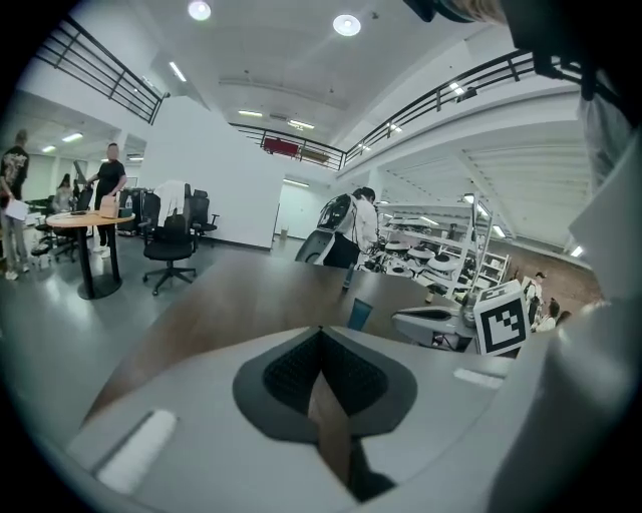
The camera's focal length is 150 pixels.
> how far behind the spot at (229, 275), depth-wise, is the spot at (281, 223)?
by 5.28 m
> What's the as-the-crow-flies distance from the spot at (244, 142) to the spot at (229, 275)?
Roughly 3.75 m.
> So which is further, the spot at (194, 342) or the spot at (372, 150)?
I'd go with the spot at (372, 150).
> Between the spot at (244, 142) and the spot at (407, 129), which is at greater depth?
The spot at (244, 142) is further.
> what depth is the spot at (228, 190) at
The spot at (228, 190) sits about 2.95 m away.
